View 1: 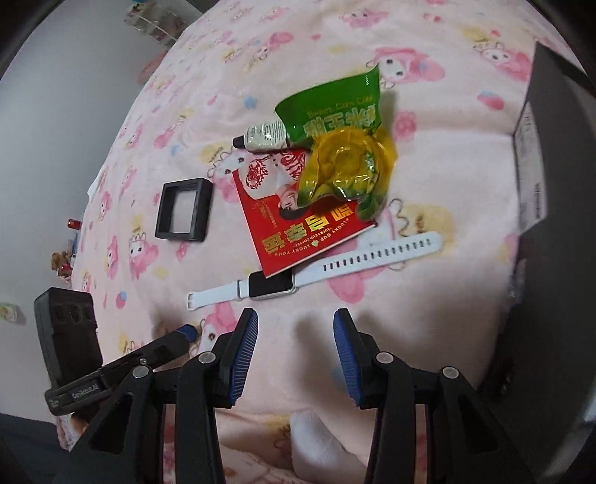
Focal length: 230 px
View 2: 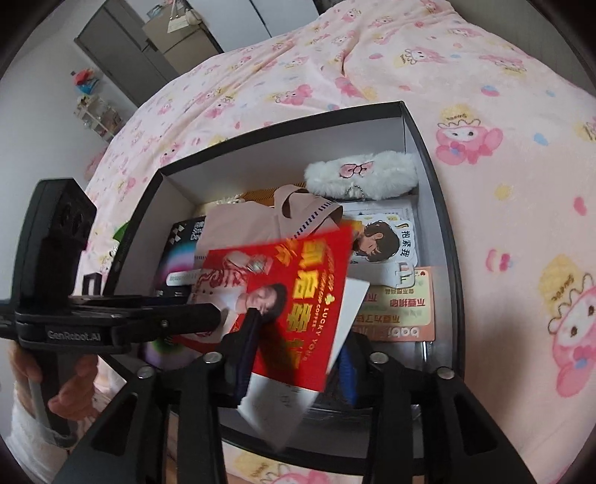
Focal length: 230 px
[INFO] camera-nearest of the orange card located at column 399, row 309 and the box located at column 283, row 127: orange card
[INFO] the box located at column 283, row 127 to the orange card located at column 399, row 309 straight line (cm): 17.9
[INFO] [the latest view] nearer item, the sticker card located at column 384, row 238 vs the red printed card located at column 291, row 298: red printed card
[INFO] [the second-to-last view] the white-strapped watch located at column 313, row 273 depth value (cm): 16.9
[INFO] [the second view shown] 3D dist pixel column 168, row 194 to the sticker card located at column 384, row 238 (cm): 27.1
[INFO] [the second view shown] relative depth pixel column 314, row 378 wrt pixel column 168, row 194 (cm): -17.9
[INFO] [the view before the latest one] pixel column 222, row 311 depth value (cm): 20.2
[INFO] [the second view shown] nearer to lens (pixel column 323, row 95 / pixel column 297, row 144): pixel column 297, row 144
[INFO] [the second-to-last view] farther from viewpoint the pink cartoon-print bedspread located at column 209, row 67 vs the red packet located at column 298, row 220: pink cartoon-print bedspread
